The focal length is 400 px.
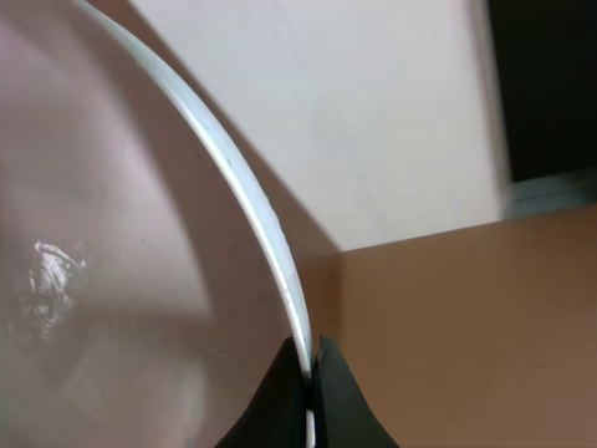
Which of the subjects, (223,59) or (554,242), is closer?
(223,59)

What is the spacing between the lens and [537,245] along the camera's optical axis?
0.707m

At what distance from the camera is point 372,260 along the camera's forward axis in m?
0.870

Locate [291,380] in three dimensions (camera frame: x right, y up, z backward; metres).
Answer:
(-0.001, -0.028, -0.072)

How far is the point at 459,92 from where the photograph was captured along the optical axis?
54.7 centimetres

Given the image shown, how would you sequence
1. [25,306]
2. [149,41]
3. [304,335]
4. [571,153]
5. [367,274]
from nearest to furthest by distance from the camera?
[304,335], [25,306], [149,41], [571,153], [367,274]

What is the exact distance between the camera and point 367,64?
1.710 ft

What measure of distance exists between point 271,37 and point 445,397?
618mm

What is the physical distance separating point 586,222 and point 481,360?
0.987 ft

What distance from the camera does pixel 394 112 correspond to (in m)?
0.583

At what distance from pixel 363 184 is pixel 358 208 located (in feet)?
0.233

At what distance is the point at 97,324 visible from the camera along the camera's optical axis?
138 mm

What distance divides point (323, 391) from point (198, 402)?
7.8 centimetres

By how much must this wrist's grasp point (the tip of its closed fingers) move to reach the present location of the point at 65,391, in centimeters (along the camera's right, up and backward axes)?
(-8.4, -2.5, -4.9)

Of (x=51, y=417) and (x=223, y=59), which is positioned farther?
(x=223, y=59)

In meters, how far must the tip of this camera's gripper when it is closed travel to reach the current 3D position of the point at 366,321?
0.747

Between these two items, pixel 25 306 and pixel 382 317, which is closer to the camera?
pixel 25 306

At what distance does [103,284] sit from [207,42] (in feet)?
1.496

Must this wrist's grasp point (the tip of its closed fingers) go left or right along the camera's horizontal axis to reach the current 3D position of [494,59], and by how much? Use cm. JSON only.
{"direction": "right", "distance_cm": 26.1}

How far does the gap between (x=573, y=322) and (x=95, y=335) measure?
2.307ft

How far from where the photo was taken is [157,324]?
0.430 ft

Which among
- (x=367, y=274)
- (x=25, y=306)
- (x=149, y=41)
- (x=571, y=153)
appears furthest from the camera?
(x=367, y=274)

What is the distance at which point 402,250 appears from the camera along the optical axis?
84.3 cm

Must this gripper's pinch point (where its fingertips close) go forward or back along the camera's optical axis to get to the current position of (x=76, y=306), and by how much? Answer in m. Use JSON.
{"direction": "forward", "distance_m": 0.044}

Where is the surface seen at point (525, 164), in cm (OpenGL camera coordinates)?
(40.1, 10.4, -70.3)

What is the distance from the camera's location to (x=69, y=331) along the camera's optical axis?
0.141m

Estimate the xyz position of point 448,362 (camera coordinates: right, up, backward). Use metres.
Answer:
(0.261, -0.241, -0.696)
